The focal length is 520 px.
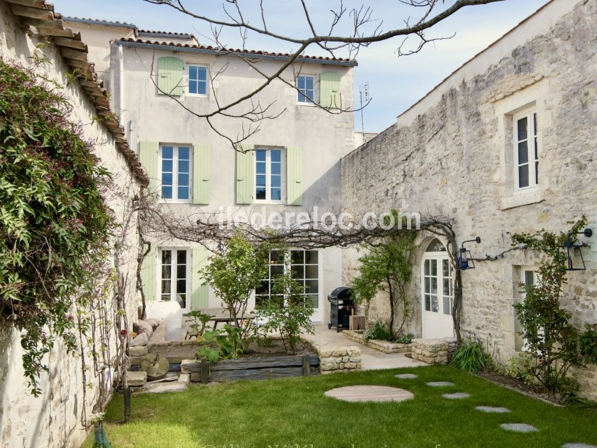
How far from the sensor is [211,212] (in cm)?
1218

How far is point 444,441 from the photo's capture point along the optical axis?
15.3ft

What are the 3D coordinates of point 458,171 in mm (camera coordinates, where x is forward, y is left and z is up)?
(8133, -2545, 834)

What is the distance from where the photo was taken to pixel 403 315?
384 inches

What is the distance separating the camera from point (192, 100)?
12240 millimetres

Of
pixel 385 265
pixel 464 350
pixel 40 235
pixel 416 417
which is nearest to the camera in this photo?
pixel 40 235

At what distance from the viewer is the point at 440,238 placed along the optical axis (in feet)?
28.8

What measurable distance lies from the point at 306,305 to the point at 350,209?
15.7 ft

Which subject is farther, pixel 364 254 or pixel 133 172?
pixel 364 254

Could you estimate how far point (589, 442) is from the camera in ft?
14.9

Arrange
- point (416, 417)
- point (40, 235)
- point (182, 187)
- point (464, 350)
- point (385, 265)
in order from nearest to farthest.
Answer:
point (40, 235) < point (416, 417) < point (464, 350) < point (385, 265) < point (182, 187)

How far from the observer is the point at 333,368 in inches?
299

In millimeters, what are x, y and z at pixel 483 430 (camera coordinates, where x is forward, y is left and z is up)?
(4948, -1778, -1979)

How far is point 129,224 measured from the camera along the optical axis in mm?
8466

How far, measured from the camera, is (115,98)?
11935 millimetres

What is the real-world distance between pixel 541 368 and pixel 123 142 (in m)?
5.91

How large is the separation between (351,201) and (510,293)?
611 cm

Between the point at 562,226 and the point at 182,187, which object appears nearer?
the point at 562,226

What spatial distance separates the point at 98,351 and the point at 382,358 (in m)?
4.71

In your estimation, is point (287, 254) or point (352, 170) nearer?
point (287, 254)

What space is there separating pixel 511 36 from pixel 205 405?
6.12 metres

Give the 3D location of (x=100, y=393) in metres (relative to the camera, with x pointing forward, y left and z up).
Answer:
(5.12, 1.91, -1.63)

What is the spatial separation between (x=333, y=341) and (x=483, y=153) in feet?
15.7
